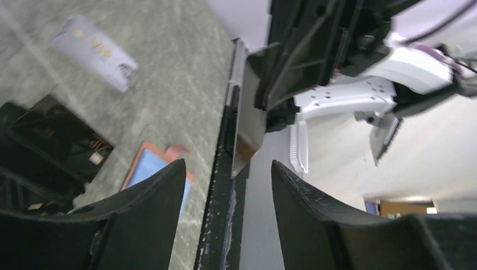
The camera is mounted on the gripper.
How far must you still advance to be level with the silver-grey card located at (80, 40)? Use cm. Format: JSON Answer: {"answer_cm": 17.7}
Would you say the silver-grey card located at (80, 40) is left or right of the gripper? Format: JSON Answer: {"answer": "left"}
